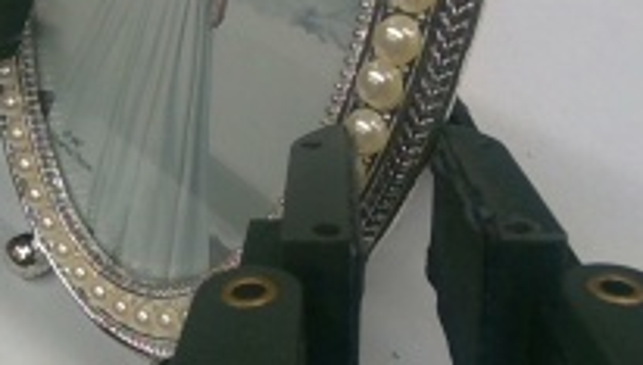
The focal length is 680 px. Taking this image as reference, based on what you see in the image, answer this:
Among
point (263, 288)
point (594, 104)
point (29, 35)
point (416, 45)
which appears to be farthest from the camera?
point (594, 104)

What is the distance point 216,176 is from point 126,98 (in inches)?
1.30

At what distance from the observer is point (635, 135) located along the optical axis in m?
0.229

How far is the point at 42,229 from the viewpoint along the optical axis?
16.9 cm

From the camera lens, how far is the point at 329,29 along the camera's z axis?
103 millimetres

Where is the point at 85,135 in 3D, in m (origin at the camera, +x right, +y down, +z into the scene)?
(-0.055, -0.011, 0.160)

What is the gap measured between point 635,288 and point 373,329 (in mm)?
115

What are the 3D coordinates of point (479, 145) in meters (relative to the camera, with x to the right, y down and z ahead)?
(0.022, -0.005, 0.093)

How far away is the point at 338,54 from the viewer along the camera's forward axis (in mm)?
102

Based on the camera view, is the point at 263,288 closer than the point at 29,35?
Yes

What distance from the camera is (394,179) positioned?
0.096m

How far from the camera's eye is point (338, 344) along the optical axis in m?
0.073

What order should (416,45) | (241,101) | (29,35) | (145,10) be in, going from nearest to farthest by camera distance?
1. (416,45)
2. (241,101)
3. (145,10)
4. (29,35)

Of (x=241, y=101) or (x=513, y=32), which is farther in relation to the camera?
(x=513, y=32)

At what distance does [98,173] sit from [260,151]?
0.059 metres

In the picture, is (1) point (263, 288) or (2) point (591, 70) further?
(2) point (591, 70)

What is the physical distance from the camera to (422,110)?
92 mm

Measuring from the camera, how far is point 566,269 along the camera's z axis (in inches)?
2.83

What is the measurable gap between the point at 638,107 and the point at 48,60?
0.194m

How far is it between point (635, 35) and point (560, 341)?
0.236m

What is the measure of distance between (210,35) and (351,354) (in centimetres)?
7.2

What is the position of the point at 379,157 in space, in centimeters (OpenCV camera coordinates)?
(0.8, -0.4, 9.5)

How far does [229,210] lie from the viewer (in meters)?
0.125
